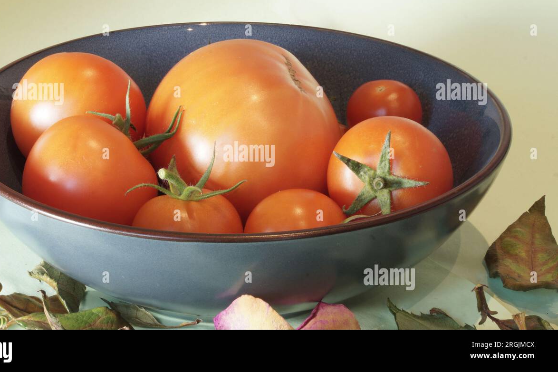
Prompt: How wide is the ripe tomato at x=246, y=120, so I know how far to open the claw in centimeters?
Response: 9.4

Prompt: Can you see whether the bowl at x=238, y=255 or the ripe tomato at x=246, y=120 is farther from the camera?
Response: ripe tomato

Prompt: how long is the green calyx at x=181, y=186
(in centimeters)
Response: 5.5

